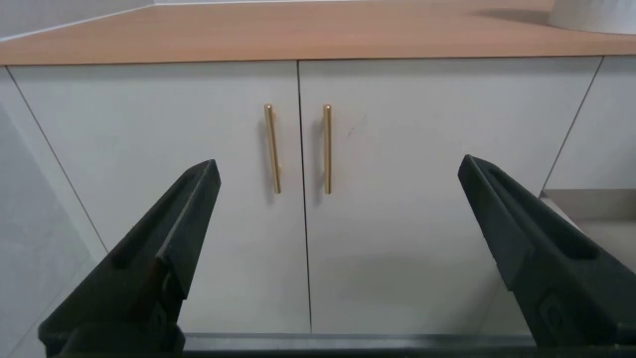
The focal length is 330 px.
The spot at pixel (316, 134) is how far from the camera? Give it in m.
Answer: Roughly 0.456 meters.
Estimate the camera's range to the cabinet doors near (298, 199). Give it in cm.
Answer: Roughly 52.4 centimeters.
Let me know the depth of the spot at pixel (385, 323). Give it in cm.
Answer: Roughly 75.3 centimeters.
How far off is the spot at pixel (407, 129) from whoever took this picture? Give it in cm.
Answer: Roughly 45.6 centimeters.
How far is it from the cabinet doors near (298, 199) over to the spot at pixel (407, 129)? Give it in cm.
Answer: Roughly 19.9 centimeters.
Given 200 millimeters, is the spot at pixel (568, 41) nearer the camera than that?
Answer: No.
